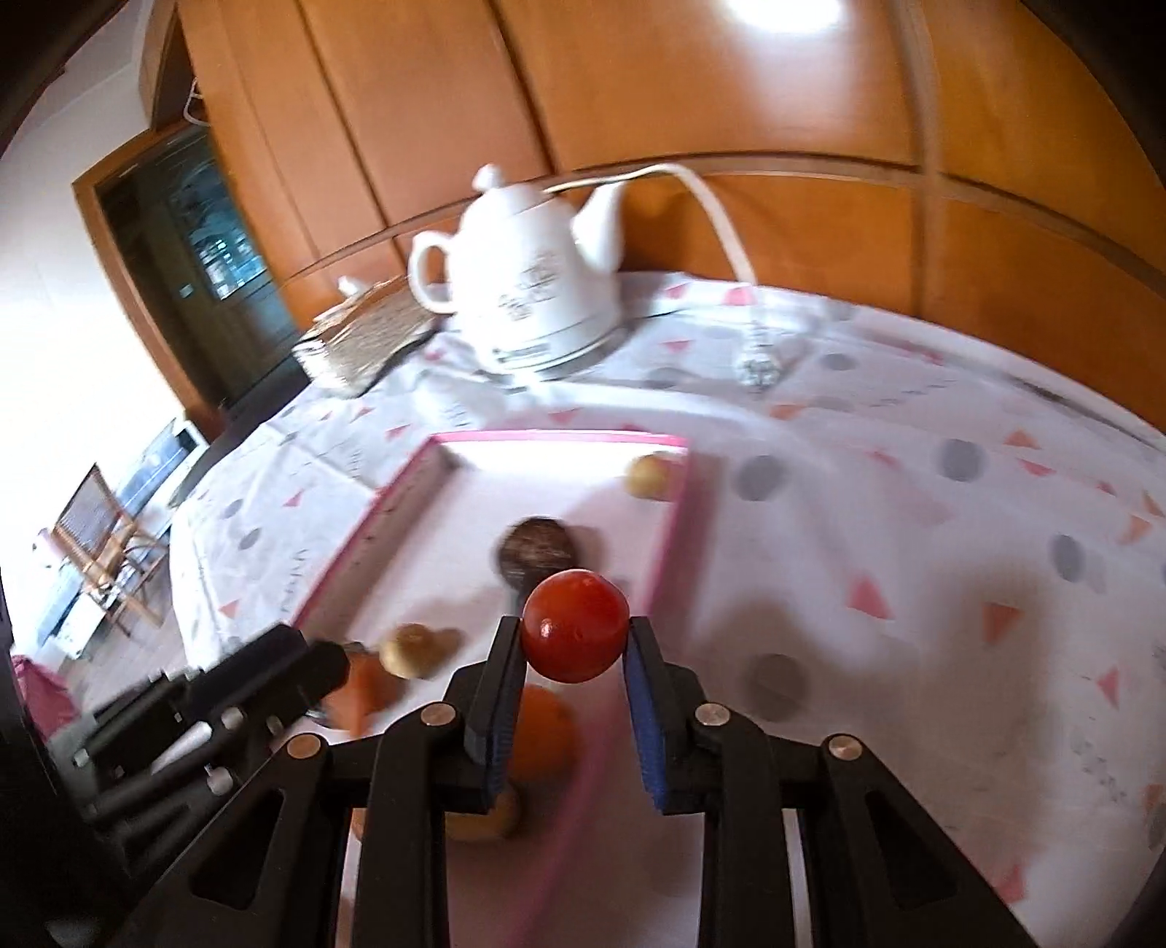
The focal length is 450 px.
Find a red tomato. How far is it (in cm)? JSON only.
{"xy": [573, 617], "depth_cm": 10.8}
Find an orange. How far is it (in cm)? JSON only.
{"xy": [544, 752], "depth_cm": 14.4}
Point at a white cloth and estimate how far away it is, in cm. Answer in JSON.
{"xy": [917, 554], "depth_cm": 17.9}
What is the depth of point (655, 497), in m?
0.242
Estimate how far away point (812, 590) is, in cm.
18.4
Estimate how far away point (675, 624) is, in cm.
19.1
